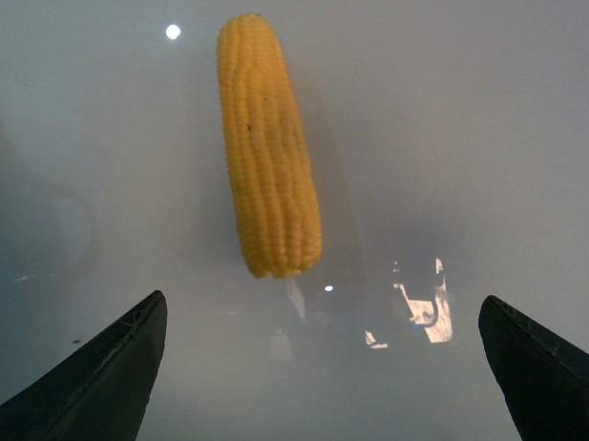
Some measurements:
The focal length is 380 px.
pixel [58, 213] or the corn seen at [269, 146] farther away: pixel [58, 213]
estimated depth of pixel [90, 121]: 28.3 centimetres
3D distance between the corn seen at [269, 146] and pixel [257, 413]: 17.8 centimetres
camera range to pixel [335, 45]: 25.1 centimetres
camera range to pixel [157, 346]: 9.5 centimetres
